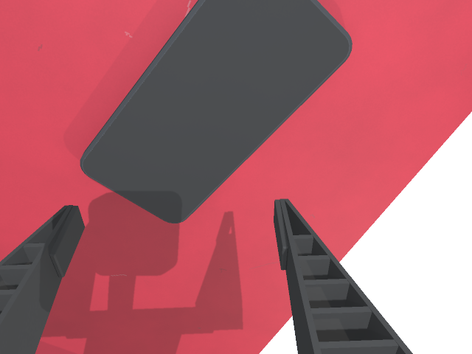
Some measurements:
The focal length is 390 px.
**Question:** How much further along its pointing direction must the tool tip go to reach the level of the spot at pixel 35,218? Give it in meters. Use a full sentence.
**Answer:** Counting only the direction the gripper points, the spot at pixel 35,218 is ahead of the jaw tips by 0.08 m.

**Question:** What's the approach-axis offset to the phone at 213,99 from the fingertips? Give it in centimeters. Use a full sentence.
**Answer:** Counting only the direction the gripper points, the phone at 213,99 is ahead of the jaw tips by 7 cm.

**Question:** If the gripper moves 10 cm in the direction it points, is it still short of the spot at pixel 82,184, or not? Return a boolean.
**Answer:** False

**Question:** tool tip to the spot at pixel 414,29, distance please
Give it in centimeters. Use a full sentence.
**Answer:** Measured at the fingertips, my distance to the spot at pixel 414,29 is 14 cm.

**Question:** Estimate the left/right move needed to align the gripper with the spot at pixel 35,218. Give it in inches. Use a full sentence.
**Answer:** The left-right offset of the spot at pixel 35,218 with respect to the end effector is 4 in left.

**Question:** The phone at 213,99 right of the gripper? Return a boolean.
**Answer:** True

